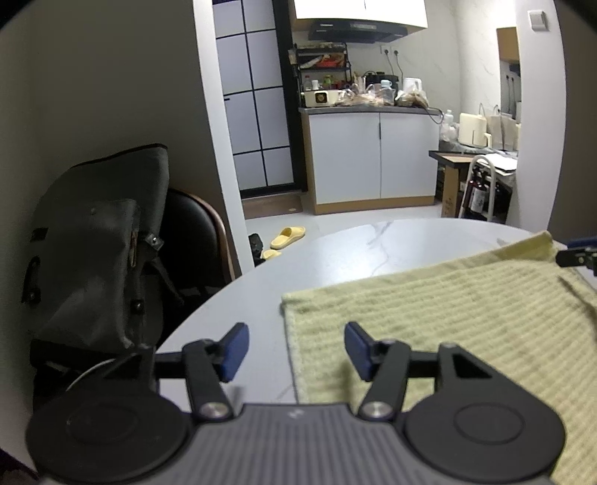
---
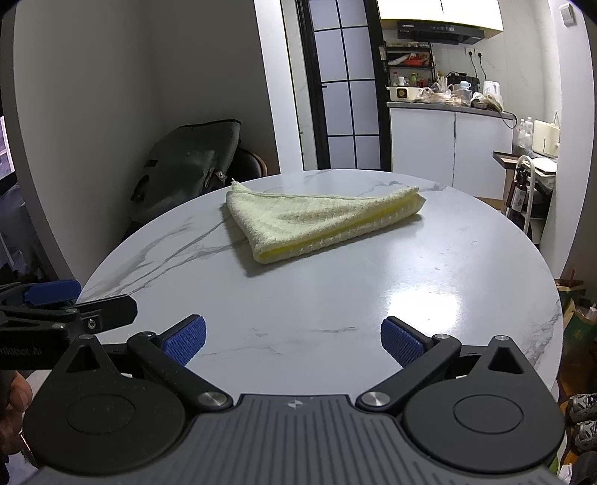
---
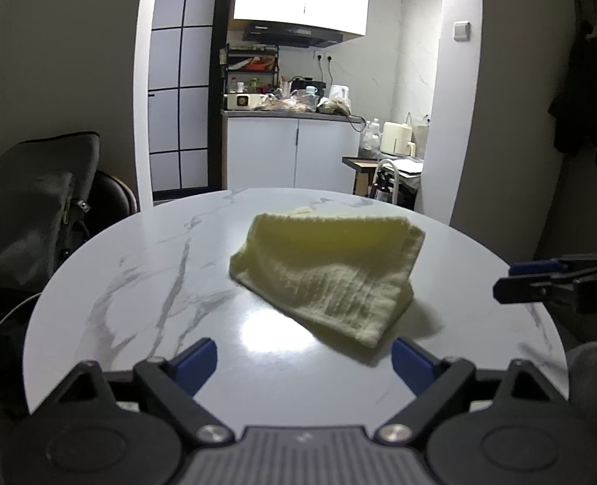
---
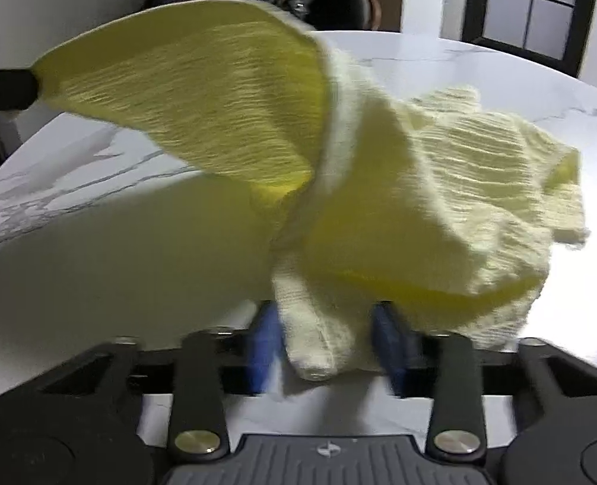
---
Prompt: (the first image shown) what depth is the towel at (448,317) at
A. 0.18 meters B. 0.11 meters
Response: A

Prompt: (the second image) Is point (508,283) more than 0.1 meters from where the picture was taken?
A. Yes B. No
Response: A

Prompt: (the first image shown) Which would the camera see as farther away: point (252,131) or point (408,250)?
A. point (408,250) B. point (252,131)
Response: B

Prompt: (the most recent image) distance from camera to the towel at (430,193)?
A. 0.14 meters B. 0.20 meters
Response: A

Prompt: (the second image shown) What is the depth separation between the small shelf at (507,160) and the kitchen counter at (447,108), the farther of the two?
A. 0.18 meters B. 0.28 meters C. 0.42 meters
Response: C

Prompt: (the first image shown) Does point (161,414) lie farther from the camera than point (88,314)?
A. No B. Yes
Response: A

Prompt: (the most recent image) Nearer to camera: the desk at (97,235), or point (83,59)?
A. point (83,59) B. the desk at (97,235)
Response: A

